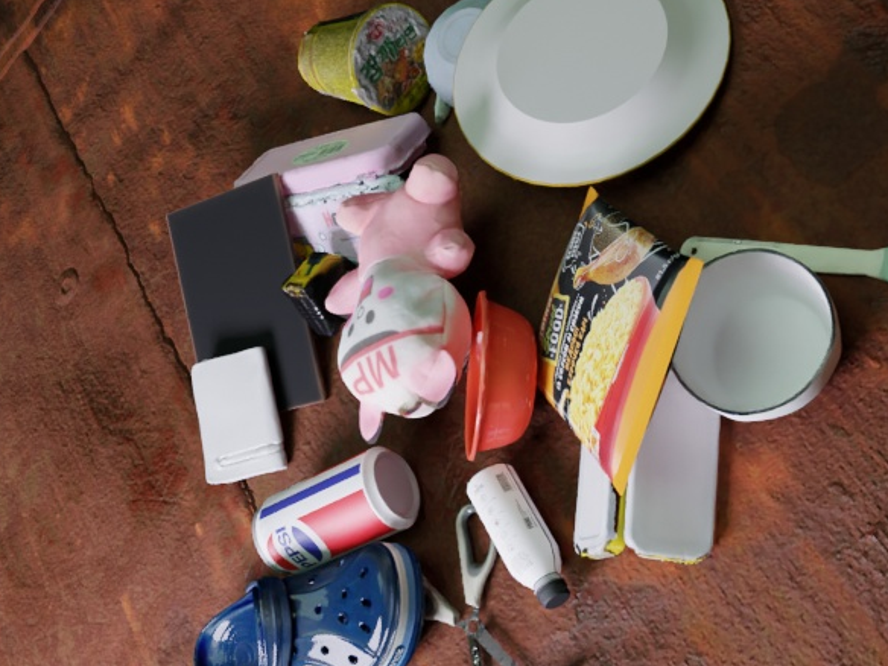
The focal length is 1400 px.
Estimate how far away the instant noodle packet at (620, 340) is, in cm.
98.5
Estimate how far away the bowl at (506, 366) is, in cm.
106.6
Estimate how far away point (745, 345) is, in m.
0.913
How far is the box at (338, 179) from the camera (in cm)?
127.1
